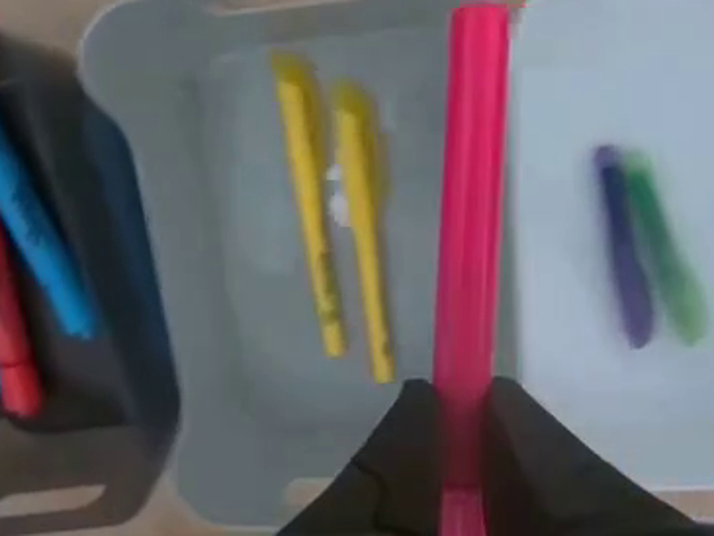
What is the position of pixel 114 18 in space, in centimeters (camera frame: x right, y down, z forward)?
(-7.8, -8.0, 21.3)

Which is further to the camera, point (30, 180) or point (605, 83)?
point (30, 180)

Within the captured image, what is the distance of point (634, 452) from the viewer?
29.0 centimetres

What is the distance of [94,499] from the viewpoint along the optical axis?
274 mm

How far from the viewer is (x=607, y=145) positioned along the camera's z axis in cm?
26.4

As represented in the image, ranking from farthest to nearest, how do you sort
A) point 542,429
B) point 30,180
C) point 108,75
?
point 30,180, point 108,75, point 542,429

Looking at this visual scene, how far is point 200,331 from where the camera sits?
283 millimetres

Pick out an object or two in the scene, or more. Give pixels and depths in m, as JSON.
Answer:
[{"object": "pink marker", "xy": [470, 239], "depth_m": 0.096}, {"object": "purple marker", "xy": [617, 249], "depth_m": 0.271}, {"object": "green marker", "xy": [666, 255], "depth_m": 0.268}]

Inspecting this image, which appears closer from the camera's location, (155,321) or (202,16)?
(202,16)

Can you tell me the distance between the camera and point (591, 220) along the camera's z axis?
27.1cm

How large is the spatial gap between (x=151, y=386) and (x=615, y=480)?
0.724ft

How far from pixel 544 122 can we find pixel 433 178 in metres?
0.052

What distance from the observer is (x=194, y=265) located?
0.924ft

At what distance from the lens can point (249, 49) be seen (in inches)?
10.98

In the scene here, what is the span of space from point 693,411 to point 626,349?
1.75 inches

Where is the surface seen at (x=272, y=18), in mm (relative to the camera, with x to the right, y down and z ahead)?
(-32, -95, 251)

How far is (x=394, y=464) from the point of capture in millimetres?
72

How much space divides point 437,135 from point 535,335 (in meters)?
0.100
